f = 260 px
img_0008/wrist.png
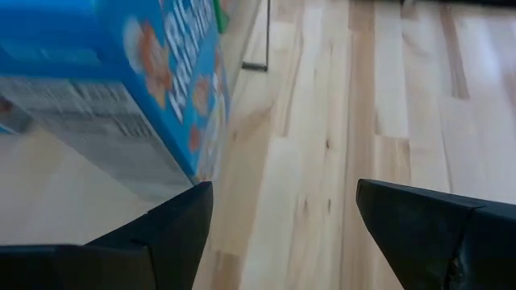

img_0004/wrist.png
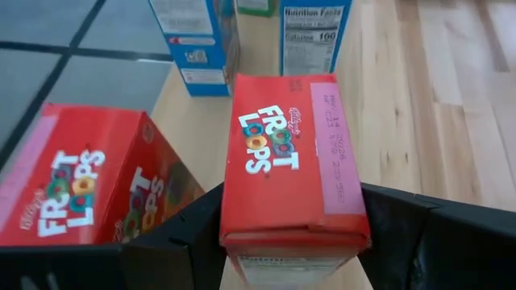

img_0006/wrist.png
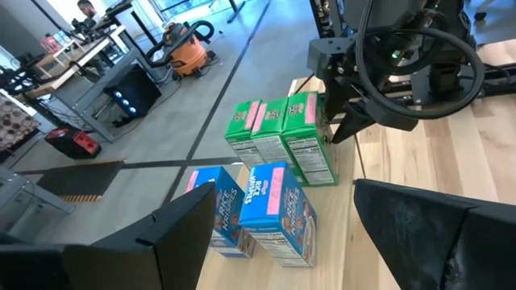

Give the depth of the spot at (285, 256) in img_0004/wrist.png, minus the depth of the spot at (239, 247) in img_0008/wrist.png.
-19.5 cm
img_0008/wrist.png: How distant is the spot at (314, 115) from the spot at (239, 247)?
19.5 cm
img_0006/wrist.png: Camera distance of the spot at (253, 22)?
380.3 cm
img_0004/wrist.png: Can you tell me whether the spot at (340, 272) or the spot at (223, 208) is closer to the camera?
The spot at (223, 208)
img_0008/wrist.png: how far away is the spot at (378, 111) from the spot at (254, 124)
17.3 cm
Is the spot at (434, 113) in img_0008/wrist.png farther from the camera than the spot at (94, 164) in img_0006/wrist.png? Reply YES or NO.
NO
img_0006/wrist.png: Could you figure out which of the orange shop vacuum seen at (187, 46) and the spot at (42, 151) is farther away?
The spot at (42, 151)
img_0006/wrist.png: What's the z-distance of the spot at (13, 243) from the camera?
192.5 cm
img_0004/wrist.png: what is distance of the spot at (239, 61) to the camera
27.5 cm
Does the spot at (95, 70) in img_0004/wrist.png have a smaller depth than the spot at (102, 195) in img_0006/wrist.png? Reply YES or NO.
YES
